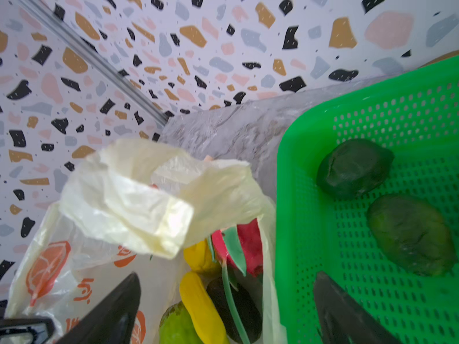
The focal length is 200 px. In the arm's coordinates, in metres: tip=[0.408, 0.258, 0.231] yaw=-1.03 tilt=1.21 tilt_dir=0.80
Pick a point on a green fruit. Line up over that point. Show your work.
Green fruit: at (409, 229)
Spot straight below the gripper: (308, 309)
Offset right in the image ≈ 0.105 m
Offset up in the image ≈ 0.053 m
Image right, in the arm's axes = (cos(yaw), sin(yaw)) = (cos(-1.03), sin(-1.03)) = (0.515, -0.857)
Image up, in the arm's axes = (-sin(yaw), cos(yaw)) = (0.857, 0.515)
Move = offset right · image right + offset up · image up = 0.105 · (0.515, -0.857) + 0.053 · (0.857, 0.515) = (0.099, -0.063) m
Target = tip + move = (0.408, 0.258) + (0.099, -0.063) = (0.507, 0.195) m
Length of the move = √(0.099² + (-0.063)²) = 0.117 m
Lined up before the move (within 0.02 m)? 0.117 ≥ 0.02, so no
